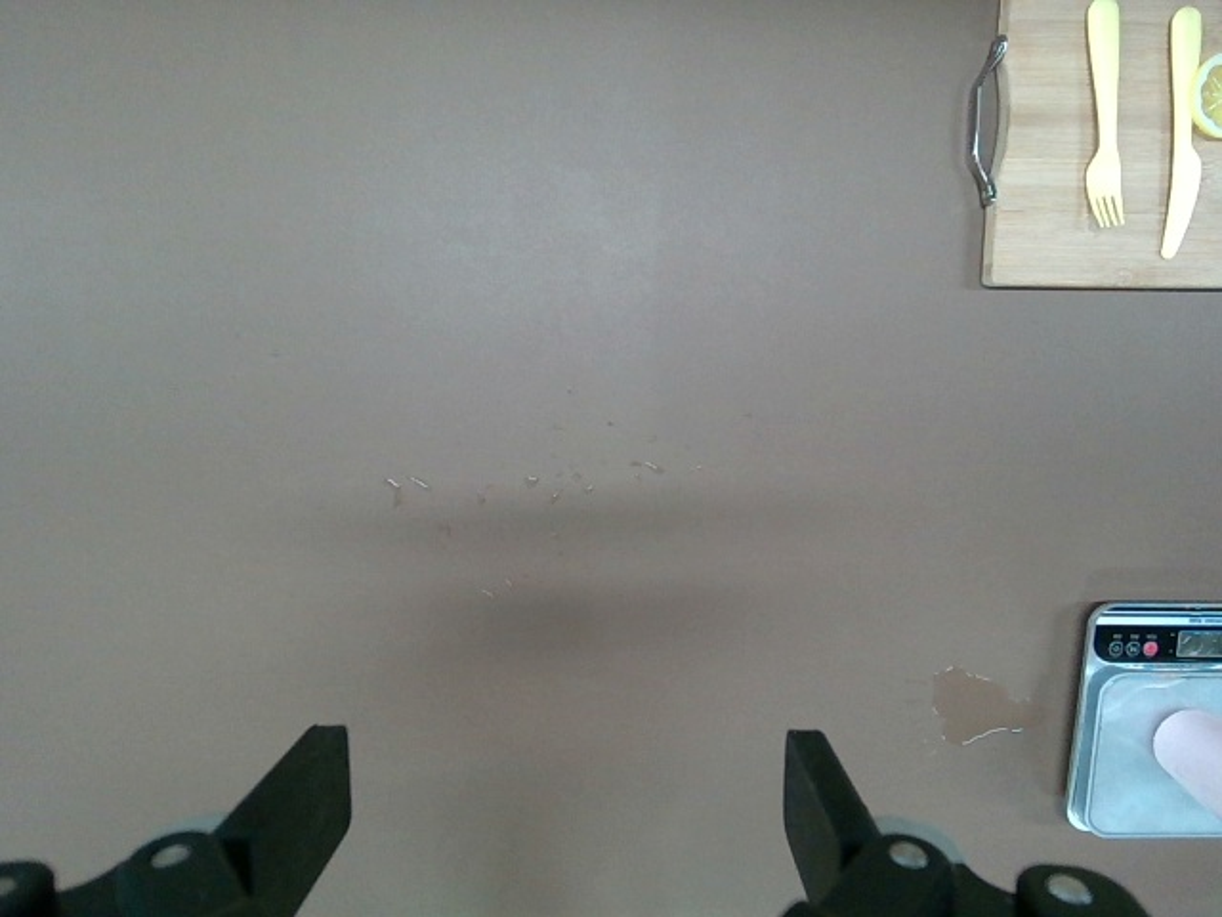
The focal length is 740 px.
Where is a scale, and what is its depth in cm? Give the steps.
Position in the image: (1148, 730)
Opposite edges: (1144, 602), (1144, 835)
Size in the image = 835 − 602 = 233 px
Real size ≈ 19.7 cm
Depth = focal length × real size ÷ size in the image = 740 × 19.7 ÷ 233 = 62.6 cm
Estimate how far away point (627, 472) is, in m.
0.584
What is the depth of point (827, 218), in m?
0.559
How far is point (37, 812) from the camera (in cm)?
60.9
